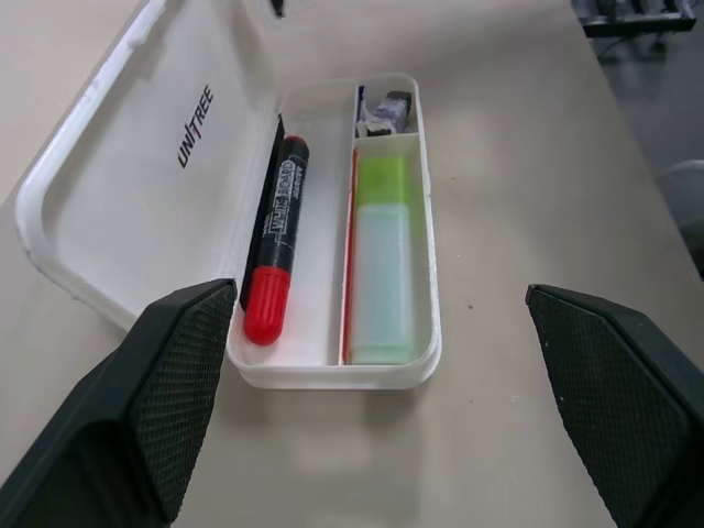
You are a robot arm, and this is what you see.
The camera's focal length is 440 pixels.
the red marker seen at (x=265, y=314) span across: 0.6 inches.
